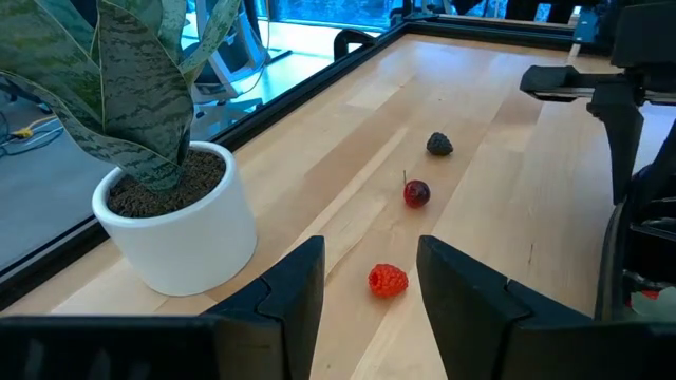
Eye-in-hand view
**Question:** Suppose the gripper picks items starting from the bottom of the frame and working up. Which of the blackberry or the raspberry does it pick first?
**Answer:** the raspberry

**Question:** Where would you grab the blackberry, its left or right side, to pull it in toward the middle of the image?
**Answer:** left

**Question:** With y measured downward from the top of the image, whose center has the lower y number, the cherry seen at (417, 192) or the raspberry?
**Answer:** the cherry

**Question:** Which would a lidar pulse from the camera bounce back from sooner: the blackberry or the raspberry?
**Answer:** the raspberry

**Question:** With view-space z negative in front of the camera, would the raspberry or the blackberry have a z of smaller magnitude? Answer the raspberry or the blackberry.
**Answer:** the raspberry

**Question:** If this photo were flipped top-to-bottom, on which side would the blackberry appear, left or right?
**Answer:** right

